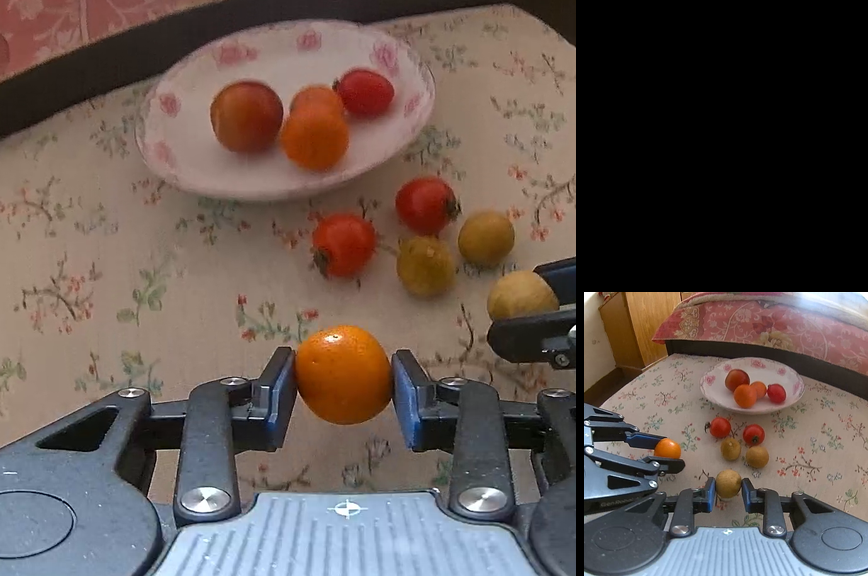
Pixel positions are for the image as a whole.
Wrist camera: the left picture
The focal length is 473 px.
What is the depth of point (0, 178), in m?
0.287
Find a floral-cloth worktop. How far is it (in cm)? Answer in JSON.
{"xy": [34, 281], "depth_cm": 22.7}
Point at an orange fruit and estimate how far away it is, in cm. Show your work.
Pixel: (343, 373)
Edge pixels: (334, 327), (353, 424)
Apparent size = √((353 − 334)² + (424 − 327)²) = 99 px
Actual size ≈ 3.0 cm
Distance from the camera = focal length × actual size / apparent size = 473 × 3.0 / 99 = 14.3 cm
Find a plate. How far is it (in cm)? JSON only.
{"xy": [197, 167], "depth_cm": 25.8}
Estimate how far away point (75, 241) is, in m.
0.244
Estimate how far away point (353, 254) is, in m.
0.209
